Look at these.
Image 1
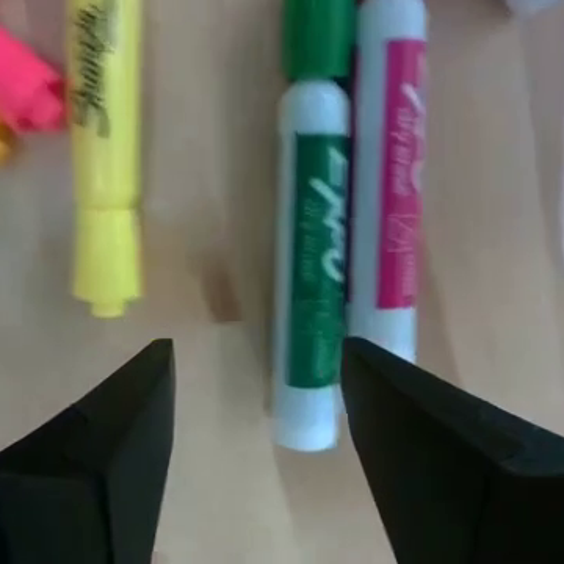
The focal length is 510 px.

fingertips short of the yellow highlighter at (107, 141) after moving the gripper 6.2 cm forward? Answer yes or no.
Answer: no
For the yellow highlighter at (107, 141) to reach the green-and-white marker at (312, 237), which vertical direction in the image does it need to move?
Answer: down
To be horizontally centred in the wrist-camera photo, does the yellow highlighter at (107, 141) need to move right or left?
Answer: right
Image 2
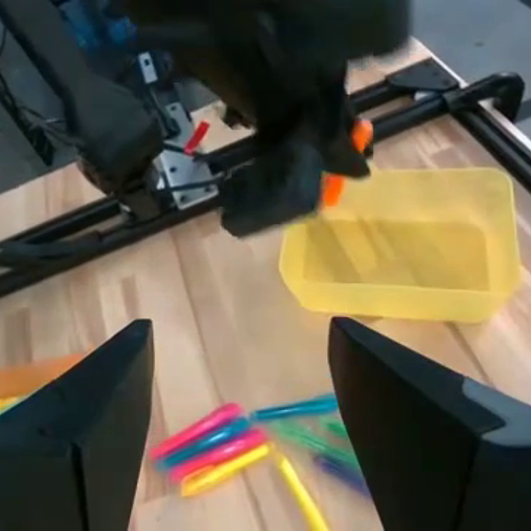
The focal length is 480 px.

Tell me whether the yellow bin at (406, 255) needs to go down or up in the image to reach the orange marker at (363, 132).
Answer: up
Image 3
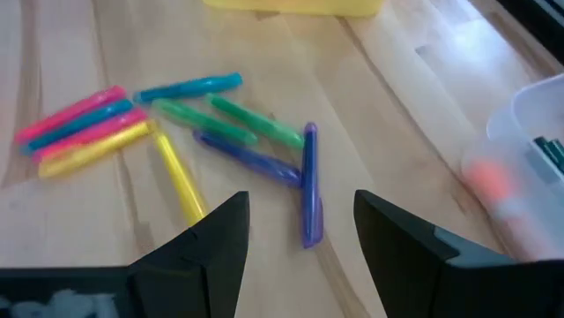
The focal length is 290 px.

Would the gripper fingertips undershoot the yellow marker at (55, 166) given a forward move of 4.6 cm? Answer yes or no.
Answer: yes
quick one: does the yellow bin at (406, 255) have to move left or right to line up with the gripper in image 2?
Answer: left
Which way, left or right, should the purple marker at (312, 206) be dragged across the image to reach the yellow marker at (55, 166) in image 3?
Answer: left
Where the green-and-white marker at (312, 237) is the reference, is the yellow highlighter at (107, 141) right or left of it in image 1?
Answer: left
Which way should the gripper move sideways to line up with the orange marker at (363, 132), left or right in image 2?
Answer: right
